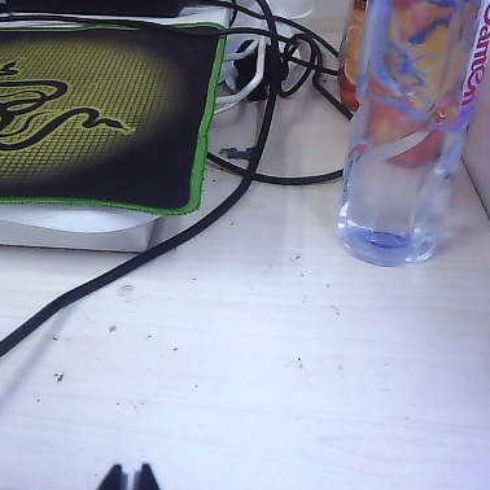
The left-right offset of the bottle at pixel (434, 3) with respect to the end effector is 11 cm right.
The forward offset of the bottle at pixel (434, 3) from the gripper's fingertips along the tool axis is 21 cm.
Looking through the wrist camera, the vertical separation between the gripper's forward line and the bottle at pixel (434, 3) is 3 cm up.
